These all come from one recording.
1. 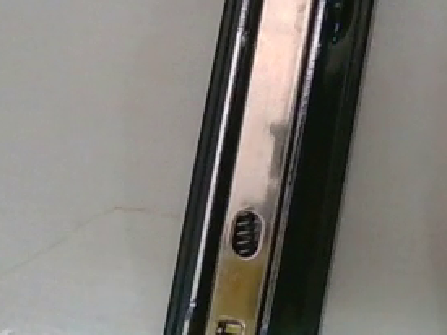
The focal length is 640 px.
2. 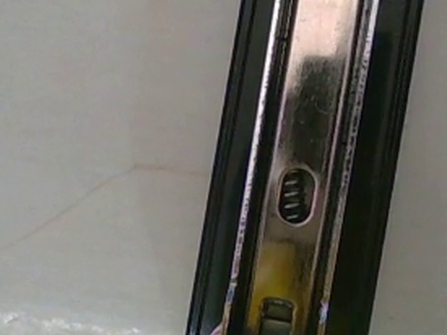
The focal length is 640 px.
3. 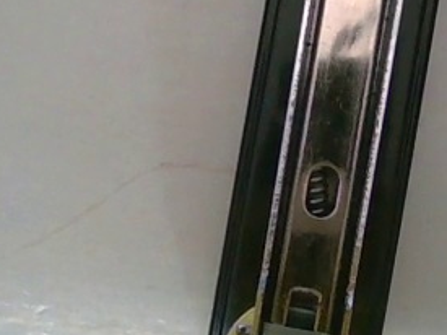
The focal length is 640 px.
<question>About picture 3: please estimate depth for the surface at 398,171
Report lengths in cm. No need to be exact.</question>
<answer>13 centimetres.</answer>
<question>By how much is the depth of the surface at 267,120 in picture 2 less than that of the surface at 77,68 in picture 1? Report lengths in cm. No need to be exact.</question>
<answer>6 centimetres.</answer>
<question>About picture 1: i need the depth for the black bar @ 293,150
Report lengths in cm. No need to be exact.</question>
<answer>12 centimetres.</answer>
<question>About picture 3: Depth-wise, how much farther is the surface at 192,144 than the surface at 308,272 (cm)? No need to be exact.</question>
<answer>3 centimetres.</answer>
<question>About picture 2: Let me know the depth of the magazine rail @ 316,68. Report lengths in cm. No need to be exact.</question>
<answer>10 centimetres.</answer>
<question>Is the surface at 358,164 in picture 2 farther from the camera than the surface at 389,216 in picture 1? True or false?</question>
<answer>False.</answer>
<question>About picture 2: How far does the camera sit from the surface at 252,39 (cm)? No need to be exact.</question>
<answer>12 centimetres.</answer>
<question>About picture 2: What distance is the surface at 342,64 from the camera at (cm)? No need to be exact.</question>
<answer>10 centimetres.</answer>
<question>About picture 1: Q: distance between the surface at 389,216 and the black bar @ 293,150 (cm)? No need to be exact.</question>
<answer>4 centimetres.</answer>
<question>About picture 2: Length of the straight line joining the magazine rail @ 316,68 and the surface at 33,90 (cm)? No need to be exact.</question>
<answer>7 centimetres.</answer>
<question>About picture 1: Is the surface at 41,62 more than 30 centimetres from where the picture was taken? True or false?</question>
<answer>False.</answer>
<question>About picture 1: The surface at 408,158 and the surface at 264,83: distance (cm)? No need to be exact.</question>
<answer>4 centimetres.</answer>
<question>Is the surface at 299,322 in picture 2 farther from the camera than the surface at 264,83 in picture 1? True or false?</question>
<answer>False.</answer>
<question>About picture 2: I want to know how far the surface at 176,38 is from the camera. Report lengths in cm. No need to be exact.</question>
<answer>13 centimetres.</answer>
